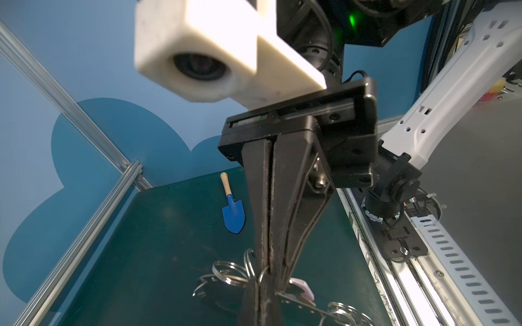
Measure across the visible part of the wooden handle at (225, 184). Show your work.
Actual size: about 7.5 cm
Edges: (222, 172), (229, 194)
Apparent size = sqrt((229 - 222)^2 + (194 - 172)^2) = 23 px
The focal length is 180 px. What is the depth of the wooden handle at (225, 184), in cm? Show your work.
Distance from the camera = focal length * actual size / apparent size = 180 * 7.5 / 23 = 58.7 cm
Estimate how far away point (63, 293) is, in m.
0.442
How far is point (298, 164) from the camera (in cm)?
10.6
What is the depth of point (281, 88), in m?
0.114
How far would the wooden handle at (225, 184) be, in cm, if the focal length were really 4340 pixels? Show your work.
Distance from the camera = focal length * actual size / apparent size = 4340 * 7.5 / 23 = 1415.2 cm
